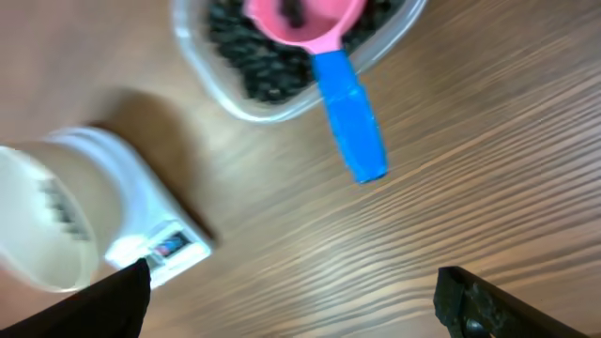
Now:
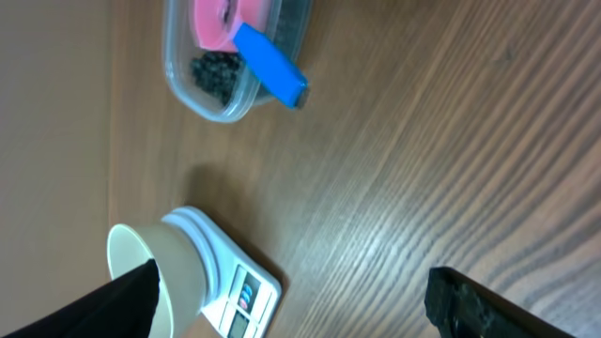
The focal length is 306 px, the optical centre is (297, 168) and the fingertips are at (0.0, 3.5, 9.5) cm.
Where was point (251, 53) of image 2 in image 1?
[342, 116]
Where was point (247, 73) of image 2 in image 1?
[314, 95]
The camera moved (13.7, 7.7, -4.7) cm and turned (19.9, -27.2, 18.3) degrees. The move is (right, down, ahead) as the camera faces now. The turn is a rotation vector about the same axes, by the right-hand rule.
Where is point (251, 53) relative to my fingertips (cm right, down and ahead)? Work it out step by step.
Same point in image 1: (342, 116)
Lens distortion: small
Without the rotation = (342, 116) rotated by (-19.9, 27.2, -18.3) degrees = (508, 183)
Shift in x = 508 - 251 = 257 px
Pixels from centre = 508 - 297 = 211 px
Depth = (focal length * move right - pixels from centre * move ahead) / shift = (306 * 13.7 - 211 * (-4.7)) / 257 = (4192.2 - (-991.7)) / 257 = 5183.9 / 257 = 20.2 cm
Right of the camera = (x - centre x) * depth / focal length = (251 - 297) * 20.2 / 306 = -3.0 cm
Down from the camera = (y - centre y) * depth / focal length = (53 - 168) * 20.2 / 306 = -7.6 cm
From the fingertips = (right, down, depth) - fingertips = (-3.0, -7.6, 20.2) - (0.0, 3.5, 9.5) = (-3.0, -11.1, 10.7) cm
Between the fingers? no
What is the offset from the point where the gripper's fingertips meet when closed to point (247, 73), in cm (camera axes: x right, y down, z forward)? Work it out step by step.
Same point in image 1: (314, 95)
Lens distortion: small
Without the rotation = (314, 95) rotated by (-19.9, 27.2, -18.3) degrees = (462, 173)
Shift in x = 462 - 247 = 215 px
Pixels from centre = 462 - 297 = 165 px
Depth = (focal length * move right - pixels from centre * move ahead) / shift = (306 * 13.7 - 165 * (-4.7)) / 215 = (4192.2 - (-775.5)) / 215 = 4967.7 / 215 = 23.1 cm
Right of the camera = (x - centre x) * depth / focal length = (247 - 297) * 23.1 / 306 = -3.8 cm
Down from the camera = (y - centre y) * depth / focal length = (73 - 168) * 23.1 / 306 = -7.2 cm
From the fingertips = (right, down, depth) - fingertips = (-3.8, -7.2, 23.1) - (0.0, 3.5, 9.5) = (-3.8, -10.7, 13.6) cm
Between the fingers? no
